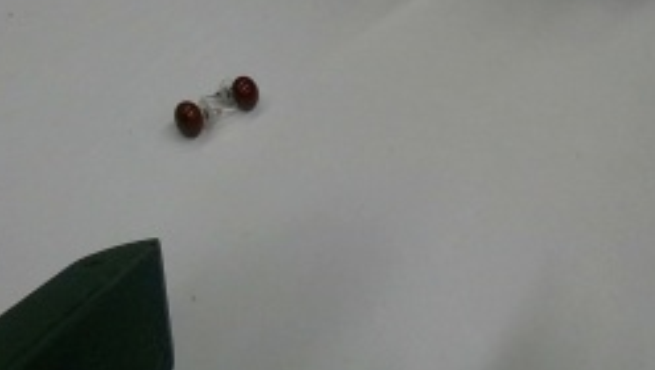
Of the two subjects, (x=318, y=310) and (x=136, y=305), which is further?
(x=318, y=310)

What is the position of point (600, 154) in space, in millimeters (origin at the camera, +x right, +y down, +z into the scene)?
(100, -11, 201)

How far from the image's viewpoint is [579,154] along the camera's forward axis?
200 millimetres

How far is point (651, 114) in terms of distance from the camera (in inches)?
8.57

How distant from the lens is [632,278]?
0.164m

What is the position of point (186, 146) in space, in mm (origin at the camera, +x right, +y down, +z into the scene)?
(-46, -12, 197)

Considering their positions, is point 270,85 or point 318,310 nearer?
point 318,310

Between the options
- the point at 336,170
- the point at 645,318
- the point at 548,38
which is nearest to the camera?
the point at 645,318

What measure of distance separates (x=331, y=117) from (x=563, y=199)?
0.283 ft

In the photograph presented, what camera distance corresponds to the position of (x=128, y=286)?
8.0 cm

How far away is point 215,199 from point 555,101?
136 millimetres

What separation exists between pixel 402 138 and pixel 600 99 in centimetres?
8.8

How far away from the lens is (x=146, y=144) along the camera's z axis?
0.649 feet

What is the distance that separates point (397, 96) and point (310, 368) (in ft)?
0.374

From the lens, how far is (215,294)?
0.520ft

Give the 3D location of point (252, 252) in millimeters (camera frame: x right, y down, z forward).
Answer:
(-21, 20, 168)

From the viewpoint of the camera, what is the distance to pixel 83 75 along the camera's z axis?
8.71 inches

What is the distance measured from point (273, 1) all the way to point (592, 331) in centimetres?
19.0

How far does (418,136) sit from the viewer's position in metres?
0.204

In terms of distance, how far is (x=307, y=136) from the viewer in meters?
0.202

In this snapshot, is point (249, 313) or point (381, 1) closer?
point (249, 313)

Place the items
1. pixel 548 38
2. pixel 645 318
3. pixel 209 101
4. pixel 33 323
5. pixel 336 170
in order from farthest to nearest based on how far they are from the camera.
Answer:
pixel 548 38 → pixel 209 101 → pixel 336 170 → pixel 645 318 → pixel 33 323

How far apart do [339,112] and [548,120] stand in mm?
80
